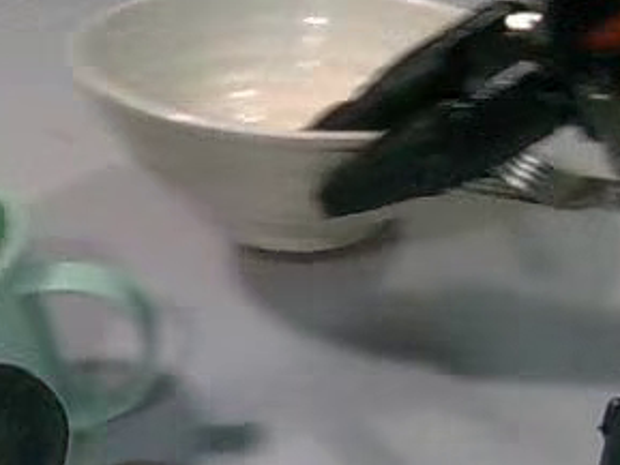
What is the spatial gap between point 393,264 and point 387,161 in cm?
10.3

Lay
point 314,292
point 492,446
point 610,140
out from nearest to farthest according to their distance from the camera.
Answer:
1. point 610,140
2. point 492,446
3. point 314,292

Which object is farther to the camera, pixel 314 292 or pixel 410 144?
pixel 314 292

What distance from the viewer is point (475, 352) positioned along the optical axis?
305 mm

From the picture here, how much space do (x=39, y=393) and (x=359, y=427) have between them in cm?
19.8

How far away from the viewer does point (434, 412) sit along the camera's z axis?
28.3 centimetres

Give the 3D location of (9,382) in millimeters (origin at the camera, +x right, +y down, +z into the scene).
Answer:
(-31, 16, 88)

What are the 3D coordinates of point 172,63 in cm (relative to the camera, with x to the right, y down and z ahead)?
(-5.7, -6.8, 37.1)

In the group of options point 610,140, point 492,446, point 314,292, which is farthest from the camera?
point 314,292

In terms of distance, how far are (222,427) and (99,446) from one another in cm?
4.1

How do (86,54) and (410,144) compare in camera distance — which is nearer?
(410,144)

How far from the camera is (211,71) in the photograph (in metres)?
0.380

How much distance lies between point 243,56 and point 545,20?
0.207 meters

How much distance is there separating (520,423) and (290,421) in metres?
0.073

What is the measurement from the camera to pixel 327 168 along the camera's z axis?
279mm

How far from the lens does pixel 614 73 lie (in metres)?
0.211

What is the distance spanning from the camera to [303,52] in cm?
38.8

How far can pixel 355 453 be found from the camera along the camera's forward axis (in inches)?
10.70

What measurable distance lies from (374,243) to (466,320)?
0.060 metres

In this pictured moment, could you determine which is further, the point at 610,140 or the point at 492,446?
the point at 492,446

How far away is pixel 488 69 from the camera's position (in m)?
0.270

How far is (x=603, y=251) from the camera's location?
13.54 inches

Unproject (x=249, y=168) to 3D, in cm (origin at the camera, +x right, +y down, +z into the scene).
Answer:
(-2.0, -2.0, 28.6)
